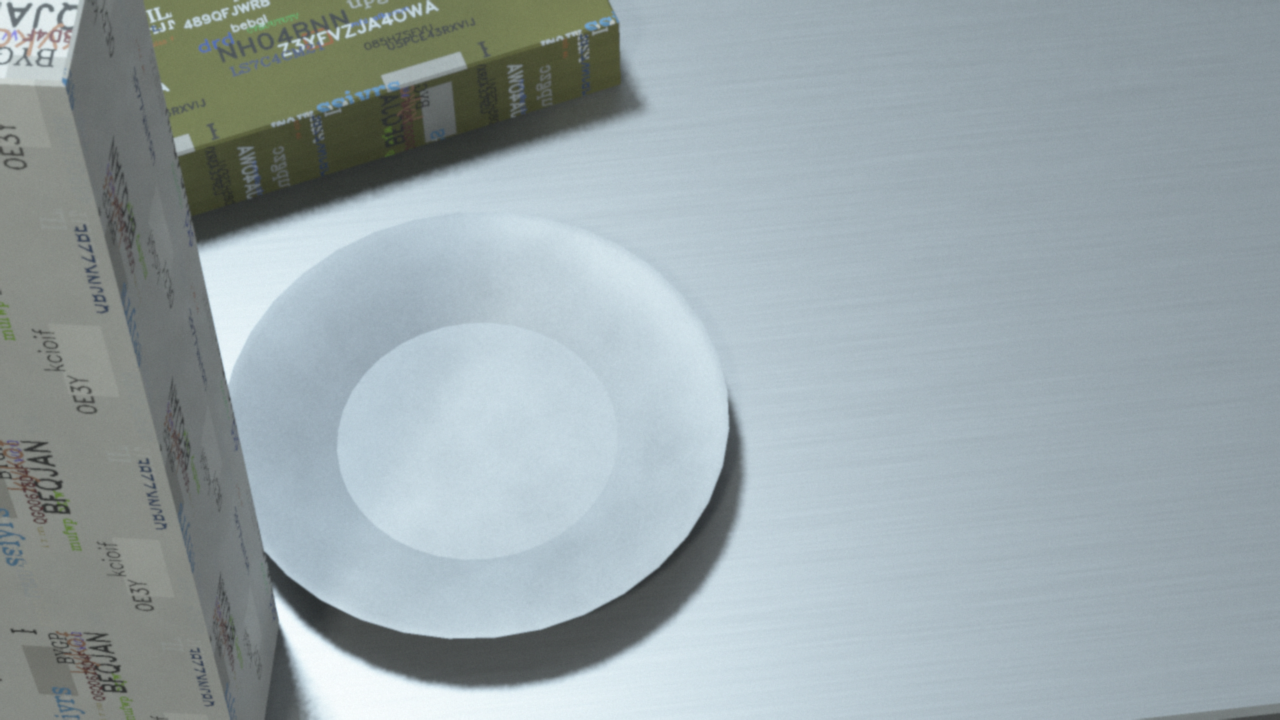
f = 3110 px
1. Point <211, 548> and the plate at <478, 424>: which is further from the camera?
the plate at <478, 424>
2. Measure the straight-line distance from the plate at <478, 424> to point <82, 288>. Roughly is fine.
0.27 meters
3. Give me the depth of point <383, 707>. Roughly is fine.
0.86 meters
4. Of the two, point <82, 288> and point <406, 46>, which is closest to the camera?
point <82, 288>
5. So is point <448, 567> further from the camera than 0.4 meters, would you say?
yes
